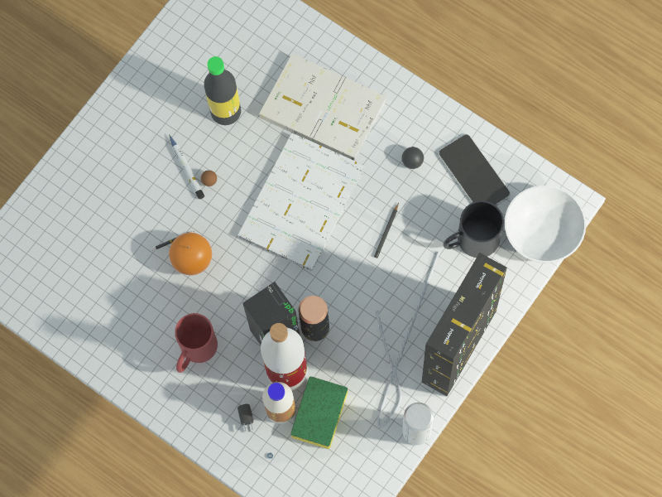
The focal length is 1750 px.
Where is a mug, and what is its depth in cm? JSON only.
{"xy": [478, 229], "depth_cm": 333.2}
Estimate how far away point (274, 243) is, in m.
3.321
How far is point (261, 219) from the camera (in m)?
3.336
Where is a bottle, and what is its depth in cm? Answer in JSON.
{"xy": [222, 93], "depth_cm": 327.0}
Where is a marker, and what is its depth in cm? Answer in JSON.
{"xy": [187, 169], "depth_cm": 337.3}
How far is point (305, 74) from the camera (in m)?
3.416
